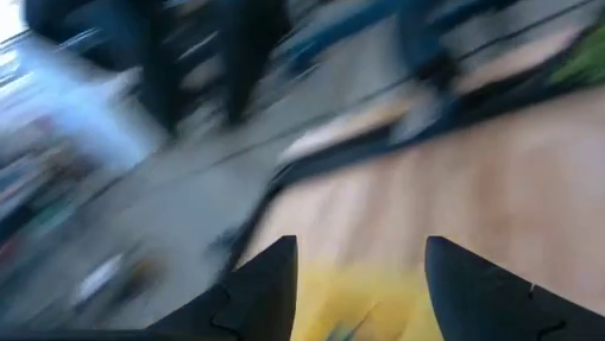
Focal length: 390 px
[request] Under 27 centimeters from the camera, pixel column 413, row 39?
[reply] No.
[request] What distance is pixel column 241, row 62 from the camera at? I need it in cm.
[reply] About 18.2 centimeters from the camera.
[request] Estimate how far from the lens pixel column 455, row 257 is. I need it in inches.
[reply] That's 3.4 inches.
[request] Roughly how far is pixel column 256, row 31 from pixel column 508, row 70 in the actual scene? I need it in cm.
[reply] Best guess: 48.9 centimeters.
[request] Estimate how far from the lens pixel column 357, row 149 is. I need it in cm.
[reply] I'd say 66.4 centimeters.
